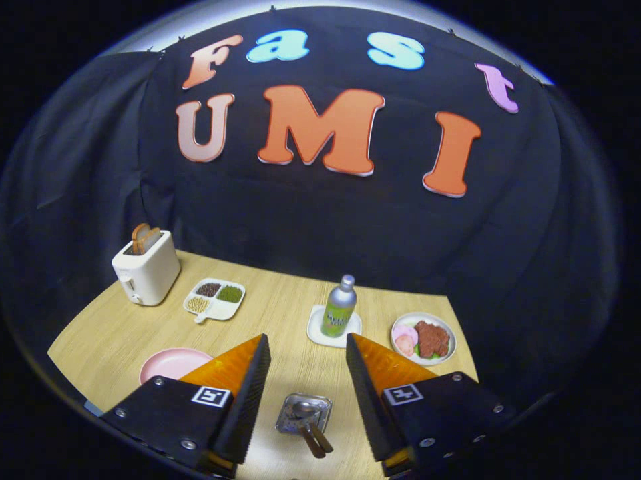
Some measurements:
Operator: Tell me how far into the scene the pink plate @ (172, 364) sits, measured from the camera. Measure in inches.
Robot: The pink plate @ (172, 364) sits about 12.2 in away.
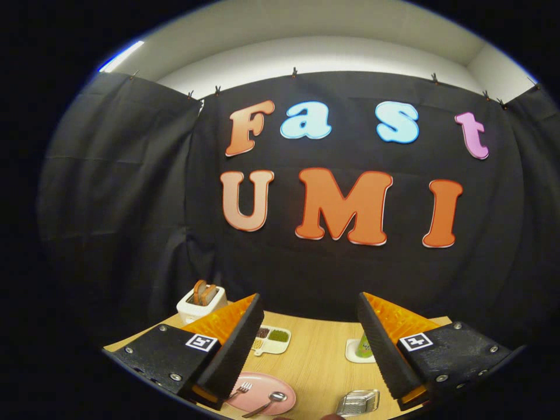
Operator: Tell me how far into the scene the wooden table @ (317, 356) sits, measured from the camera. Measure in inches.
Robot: The wooden table @ (317, 356) sits about 16.3 in away.
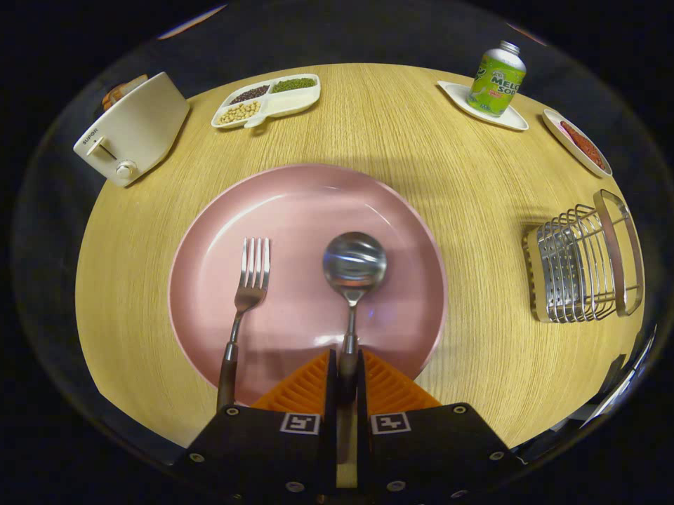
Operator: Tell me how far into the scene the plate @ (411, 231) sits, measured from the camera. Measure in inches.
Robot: The plate @ (411, 231) sits about 6.2 in away.
